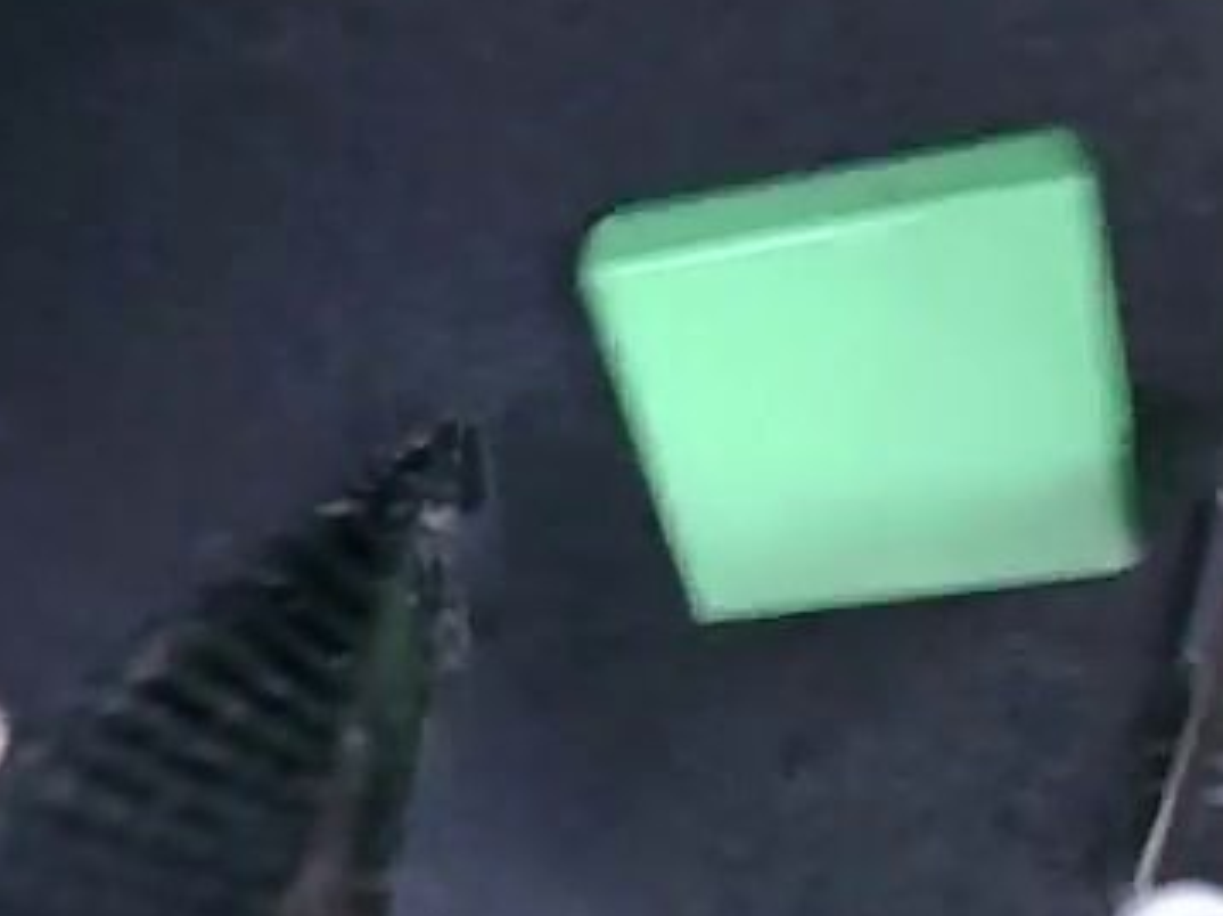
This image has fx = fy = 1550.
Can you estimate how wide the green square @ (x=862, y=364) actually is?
approx. 3.8 cm
